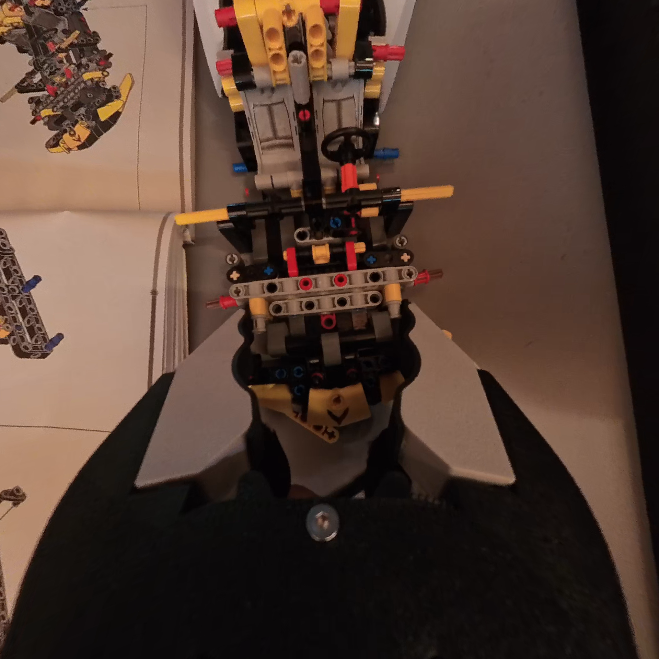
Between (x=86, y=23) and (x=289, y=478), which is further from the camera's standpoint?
(x=86, y=23)

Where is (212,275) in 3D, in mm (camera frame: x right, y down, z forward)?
(-66, -31, 157)

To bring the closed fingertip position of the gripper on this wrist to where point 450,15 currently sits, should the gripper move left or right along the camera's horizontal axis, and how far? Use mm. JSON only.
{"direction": "right", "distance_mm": 78}

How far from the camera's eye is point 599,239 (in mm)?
157

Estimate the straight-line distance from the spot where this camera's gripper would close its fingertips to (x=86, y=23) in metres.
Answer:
0.24

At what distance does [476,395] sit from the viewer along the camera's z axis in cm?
8.0

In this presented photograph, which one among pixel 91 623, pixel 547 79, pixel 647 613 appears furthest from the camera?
pixel 547 79

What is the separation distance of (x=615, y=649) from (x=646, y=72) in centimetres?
25.2

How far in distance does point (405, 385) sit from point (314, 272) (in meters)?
0.07

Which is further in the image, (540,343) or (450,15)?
(450,15)

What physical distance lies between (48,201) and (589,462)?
32.5 centimetres

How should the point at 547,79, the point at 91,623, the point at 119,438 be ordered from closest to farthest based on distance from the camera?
the point at 91,623, the point at 119,438, the point at 547,79

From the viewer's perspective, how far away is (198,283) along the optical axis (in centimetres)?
15.6

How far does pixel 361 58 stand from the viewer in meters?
0.12

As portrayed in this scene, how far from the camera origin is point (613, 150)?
156mm

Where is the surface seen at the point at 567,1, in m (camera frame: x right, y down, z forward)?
(0.154, -0.212, 0.179)

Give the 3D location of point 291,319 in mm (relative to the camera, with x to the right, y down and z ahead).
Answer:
(-18, -5, 131)

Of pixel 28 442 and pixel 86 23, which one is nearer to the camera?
pixel 28 442

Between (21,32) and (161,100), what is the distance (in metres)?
0.11

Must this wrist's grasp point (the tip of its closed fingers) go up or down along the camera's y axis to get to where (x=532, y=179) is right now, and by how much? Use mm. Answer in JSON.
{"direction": "up", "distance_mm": 74}

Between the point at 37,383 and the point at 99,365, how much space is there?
1.24 inches

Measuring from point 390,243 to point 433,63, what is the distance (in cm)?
13.3

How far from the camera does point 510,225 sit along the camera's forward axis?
0.16 metres

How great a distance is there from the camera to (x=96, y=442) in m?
0.14

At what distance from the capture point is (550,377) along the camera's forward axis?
14.7cm

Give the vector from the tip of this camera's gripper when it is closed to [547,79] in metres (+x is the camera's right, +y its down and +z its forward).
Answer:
(0.135, -0.141, 0.019)

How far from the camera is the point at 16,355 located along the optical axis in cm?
13.8
